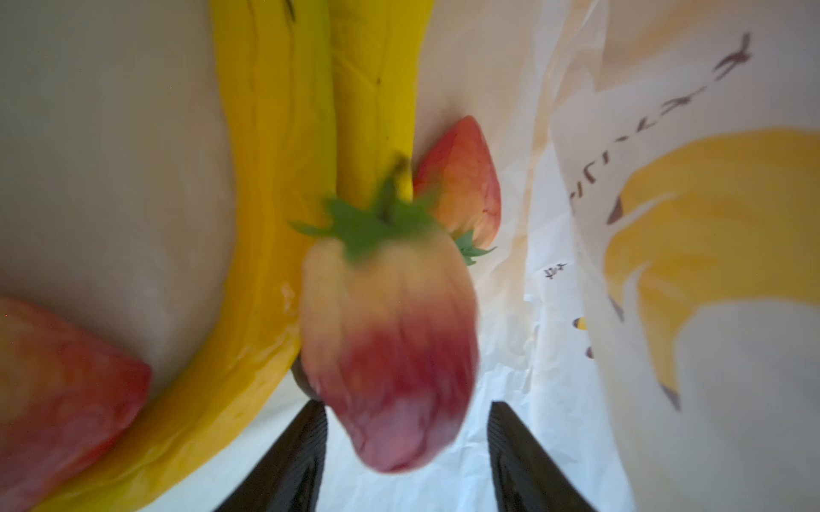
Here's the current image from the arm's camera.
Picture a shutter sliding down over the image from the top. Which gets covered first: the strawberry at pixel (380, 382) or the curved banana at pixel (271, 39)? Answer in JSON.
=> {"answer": "the curved banana"}
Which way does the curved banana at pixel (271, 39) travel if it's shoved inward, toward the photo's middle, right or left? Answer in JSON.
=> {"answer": "right"}
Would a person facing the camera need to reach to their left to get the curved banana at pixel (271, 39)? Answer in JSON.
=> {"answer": "no"}
